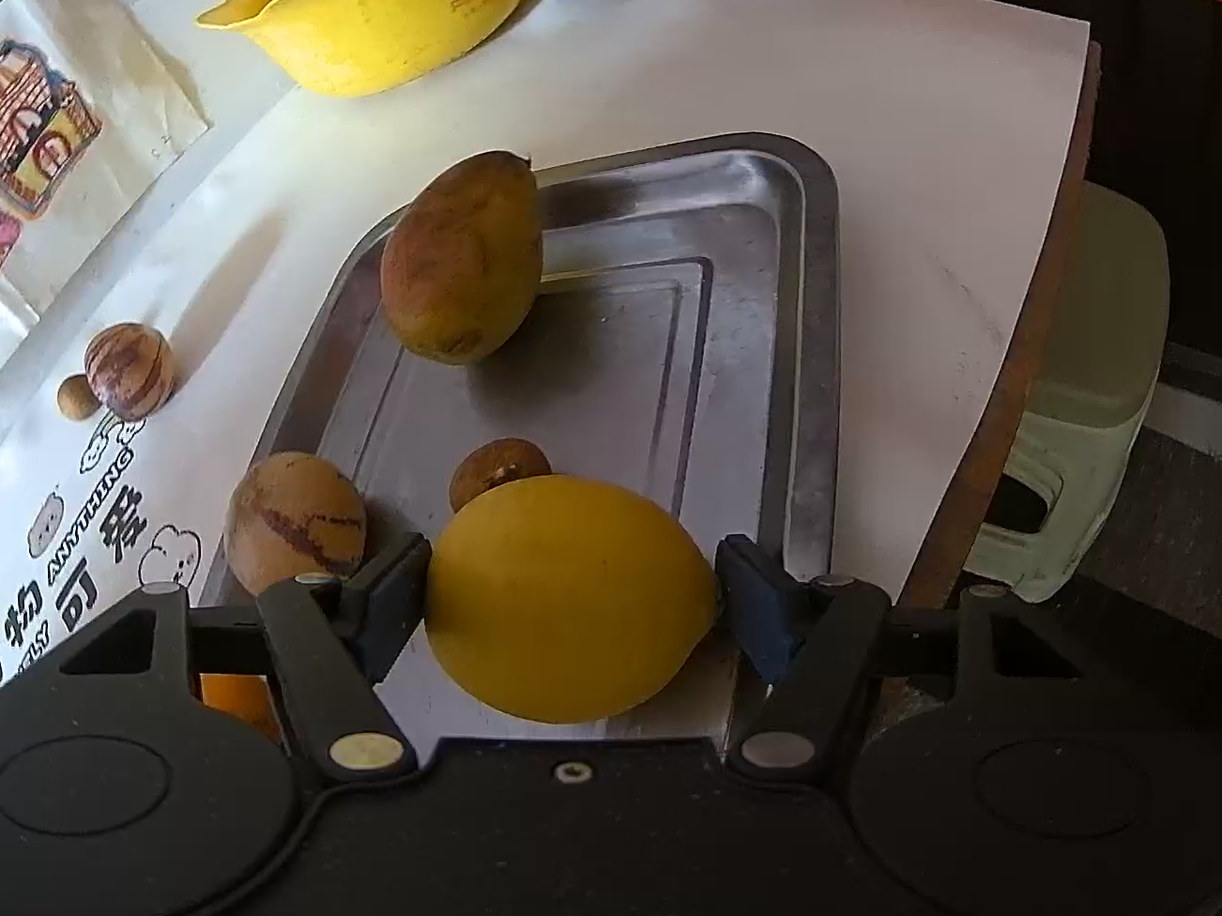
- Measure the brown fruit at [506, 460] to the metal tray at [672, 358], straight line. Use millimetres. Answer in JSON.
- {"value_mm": 58}
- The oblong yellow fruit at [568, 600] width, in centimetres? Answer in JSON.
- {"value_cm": 5.2}
